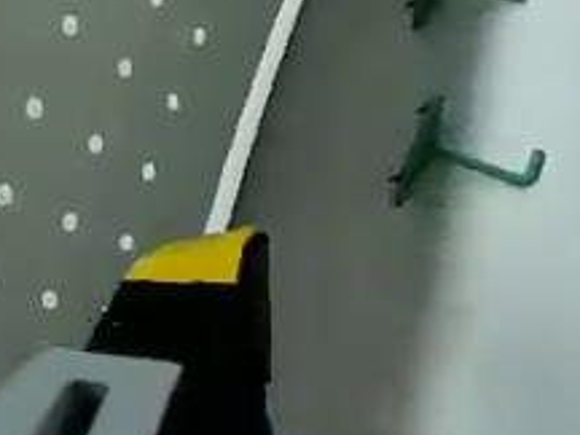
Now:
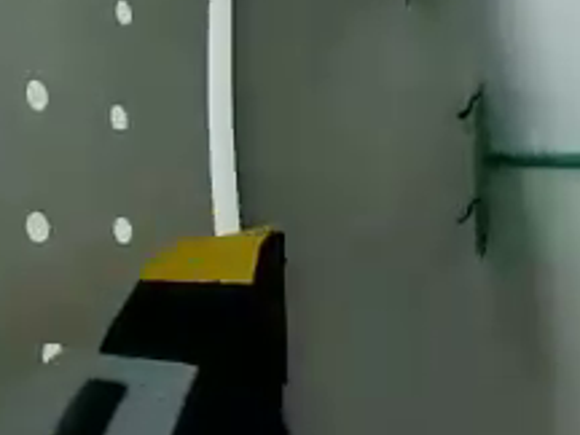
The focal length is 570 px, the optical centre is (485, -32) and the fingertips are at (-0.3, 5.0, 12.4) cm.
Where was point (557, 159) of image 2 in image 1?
[478, 165]
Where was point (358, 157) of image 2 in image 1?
[342, 119]
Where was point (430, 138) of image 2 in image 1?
[392, 119]
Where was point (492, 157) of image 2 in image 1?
[434, 148]
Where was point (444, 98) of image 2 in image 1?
[415, 99]
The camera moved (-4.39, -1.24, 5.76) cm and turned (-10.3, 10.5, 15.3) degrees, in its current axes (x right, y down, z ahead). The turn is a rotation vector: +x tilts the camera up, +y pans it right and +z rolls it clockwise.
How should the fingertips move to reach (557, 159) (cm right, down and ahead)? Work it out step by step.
Same point in image 1: (478, 165)
Lens distortion: small
Without the rotation = (478, 165) rotated by (10.3, -10.5, -15.3) degrees = (413, 67)
Disparity in x = 413 - 557 = -144 px
Pixels from centre = 413 - 485 = -72 px
Depth = (focal length × move right - pixels from centre × move ahead) / disparity = (570 × (-4.39) - (-72) × 5.76) / (-144) = (-2502.3 - (-414.72)) / (-144) = -2087.58 / (-144) = 14.5 cm
Right of the camera ≈ 1.9 cm
Down from the camera ≈ 5.1 cm
Offset = (right, down, depth) - fingertips = (1.9, 5.1, 14.5) - (-0.3, 5.0, 12.4) = (2.2, 0.1, 2.1) cm
Would the fingertips close on that exact spot? no
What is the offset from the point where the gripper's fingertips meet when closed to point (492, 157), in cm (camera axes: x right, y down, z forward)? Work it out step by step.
Same point in image 1: (434, 148)
Lens distortion: small
Without the rotation = (434, 148) rotated by (10.3, -10.5, -15.3) degrees = (367, 65)
Disparity in x = 367 - 492 = -125 px
Pixels from centre = 367 - 485 = -118 px
Depth = (focal length × move right - pixels from centre × move ahead) / disparity = (570 × (-4.39) - (-118) × 5.76) / (-125) = (-2502.3 - (-679.68)) / (-125) = -1822.62 / (-125) = 14.6 cm
Right of the camera ≈ 0.2 cm
Down from the camera ≈ 5.0 cm
Offset = (right, down, depth) - fingertips = (0.2, 5.0, 14.6) - (-0.3, 5.0, 12.4) = (0.5, 0.0, 2.2) cm
Would the fingertips close on that exact spot? no
